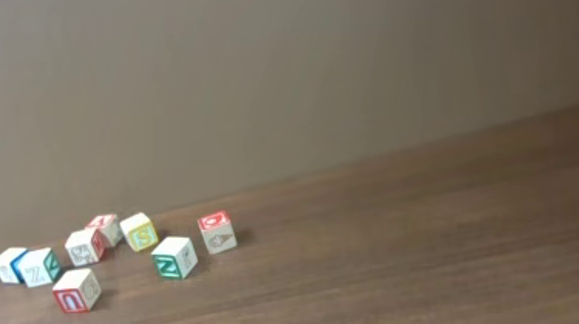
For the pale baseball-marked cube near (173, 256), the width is 42 millimetres.
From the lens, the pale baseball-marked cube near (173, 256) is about 476 millimetres away.
